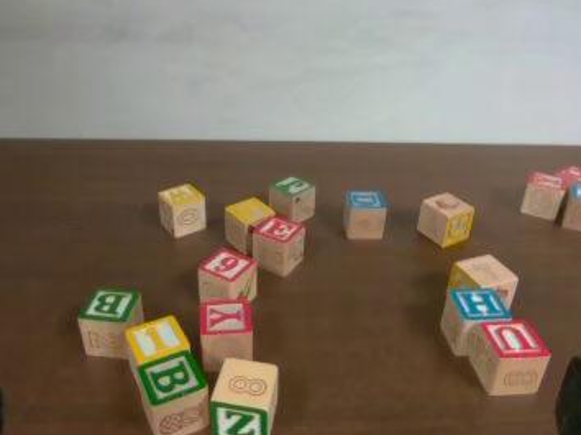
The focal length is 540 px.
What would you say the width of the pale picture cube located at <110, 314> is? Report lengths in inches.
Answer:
Approx. 1.3 inches
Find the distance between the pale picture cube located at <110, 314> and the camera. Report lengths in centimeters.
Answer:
Approx. 32.1 centimeters
